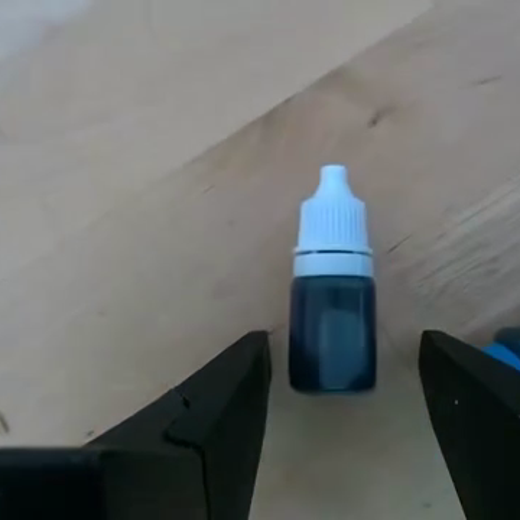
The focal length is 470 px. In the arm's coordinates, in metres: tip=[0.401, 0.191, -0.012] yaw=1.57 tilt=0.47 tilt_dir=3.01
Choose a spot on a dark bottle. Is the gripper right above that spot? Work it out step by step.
Dark bottle: at (332, 293)
Where the gripper would land: (343, 346)
Gap right in the picture ~ -0.004 m
Gap up in the picture ~ 0.012 m
Picture right, in the arm's axes = (cos(yaw), sin(yaw)) = (cos(1.57), sin(1.57)) = (0.001, 1.000)
Picture up, in the arm's axes = (-sin(yaw), cos(yaw)) = (-1.000, 0.001)
Move = gap right * picture right + gap up * picture up = -0.004 * (0.001, 1.000) + 0.012 * (-1.000, 0.001) = (-0.012, -0.004) m
Goal = tip + move = (0.401, 0.191) + (-0.012, -0.004) = (0.389, 0.187) m
Length of the move = sqrt((-0.012)**2 + (-0.004)**2) = 0.013 m
Lined up (within 0.02 m)? 0.013 < 0.02, so yes
